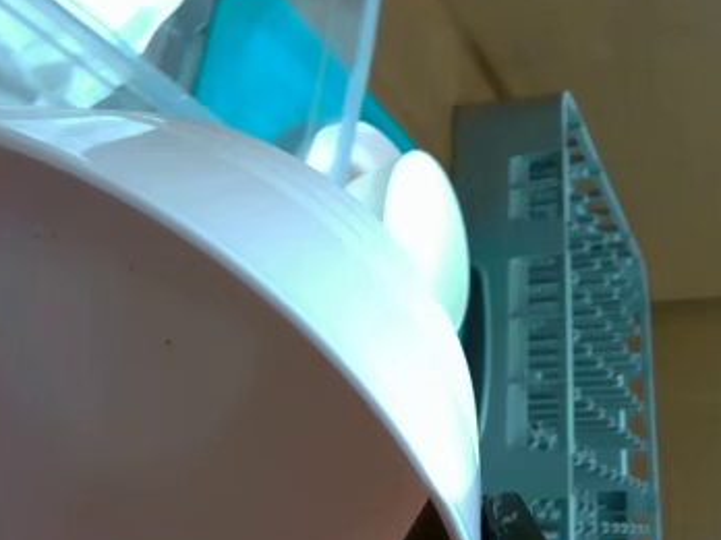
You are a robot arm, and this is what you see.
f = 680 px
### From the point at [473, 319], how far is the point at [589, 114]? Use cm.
33.7

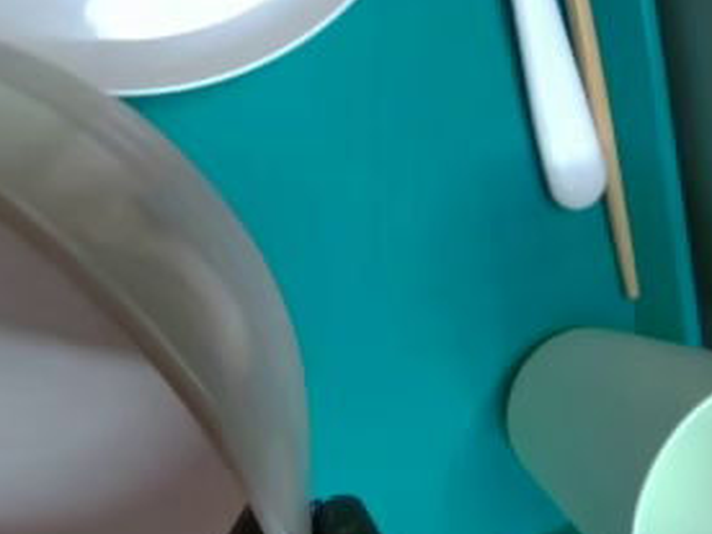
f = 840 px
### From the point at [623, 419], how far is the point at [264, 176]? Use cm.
12.4

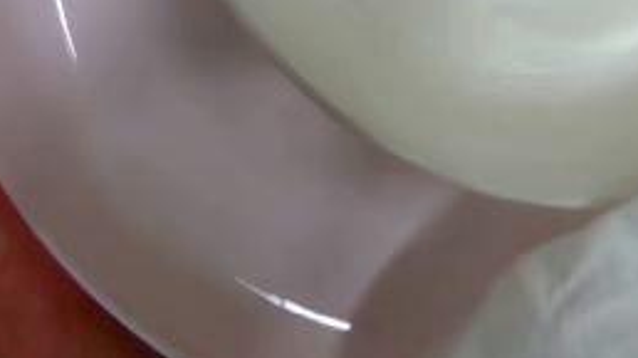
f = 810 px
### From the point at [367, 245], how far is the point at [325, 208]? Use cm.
1.1

